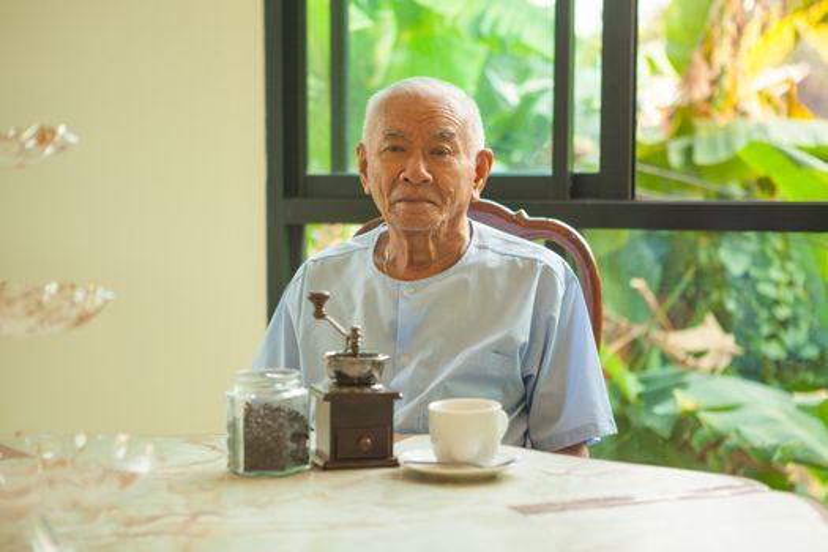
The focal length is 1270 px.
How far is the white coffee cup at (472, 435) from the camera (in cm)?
161.8
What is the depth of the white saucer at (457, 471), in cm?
159.5
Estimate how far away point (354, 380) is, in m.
1.672
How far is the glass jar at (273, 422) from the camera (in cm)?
162.0
